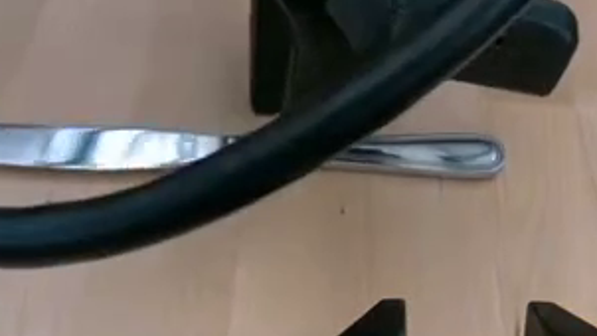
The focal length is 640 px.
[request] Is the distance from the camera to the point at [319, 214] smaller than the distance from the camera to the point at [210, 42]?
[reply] Yes
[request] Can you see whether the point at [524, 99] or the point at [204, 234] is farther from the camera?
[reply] The point at [524, 99]
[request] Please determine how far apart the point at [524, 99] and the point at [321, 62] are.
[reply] 4.9 in
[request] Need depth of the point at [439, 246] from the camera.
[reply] 9.1 in
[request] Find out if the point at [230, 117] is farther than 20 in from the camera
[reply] No
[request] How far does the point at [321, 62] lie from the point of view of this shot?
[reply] 7.7 in
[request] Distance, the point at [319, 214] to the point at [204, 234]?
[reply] 1.6 in
